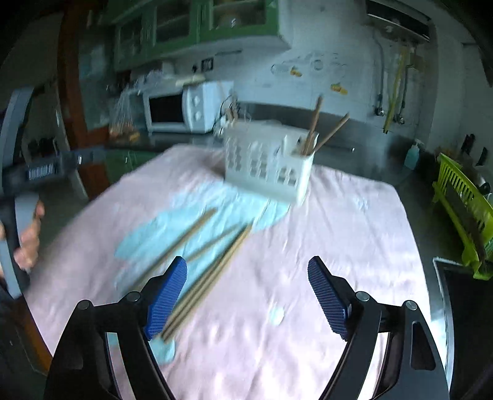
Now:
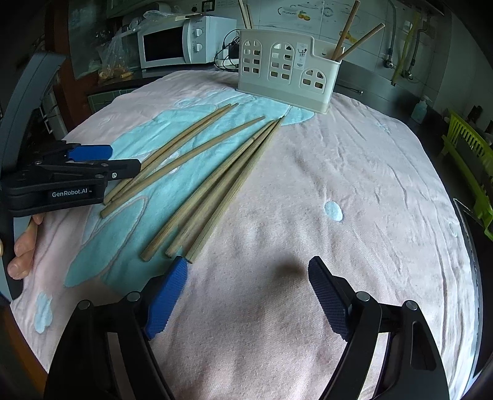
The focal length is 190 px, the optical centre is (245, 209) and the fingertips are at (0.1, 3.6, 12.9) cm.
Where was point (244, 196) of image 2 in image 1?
[213, 303]
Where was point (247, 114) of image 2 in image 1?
[227, 219]
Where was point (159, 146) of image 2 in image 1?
[158, 254]
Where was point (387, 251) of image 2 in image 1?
[314, 344]
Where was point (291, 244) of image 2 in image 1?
[237, 339]
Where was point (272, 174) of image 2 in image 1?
[235, 286]
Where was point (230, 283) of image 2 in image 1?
[199, 357]
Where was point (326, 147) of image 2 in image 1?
[285, 255]
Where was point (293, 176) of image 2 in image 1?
[250, 288]
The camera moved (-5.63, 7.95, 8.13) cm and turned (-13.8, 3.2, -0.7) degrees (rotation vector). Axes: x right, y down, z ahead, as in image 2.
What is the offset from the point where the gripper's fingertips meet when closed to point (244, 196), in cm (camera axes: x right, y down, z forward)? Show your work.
In image 1: (213, 303)
Lens distortion: too large to triangulate
Depth by eye: about 16.2 cm
Right of the camera = (x - centre x) * depth / focal length = (244 - 245) * 16.2 / 190 = -0.1 cm
Down from the camera = (y - centre y) * depth / focal length = (196 - 209) * 16.2 / 190 = -1.1 cm
From the fingertips = (right, down, depth) - fingertips = (-0.1, -1.1, 16.2) - (0.1, 3.6, 12.9) = (-0.2, -4.7, 3.3) cm
If I closed now, would that point be between the fingertips? no
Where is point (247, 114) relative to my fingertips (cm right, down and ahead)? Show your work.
In image 1: (227, 219)
Lens distortion: too large to triangulate
Depth by eye: about 26.3 cm
Right of the camera: about 0.3 cm
Down from the camera: about -14.4 cm
From the fingertips = (right, down, depth) - fingertips = (0.3, -14.4, 26.3) - (0.1, 3.6, 12.9) = (0.2, -18.0, 13.4) cm
If I closed now, would that point be between the fingertips? no
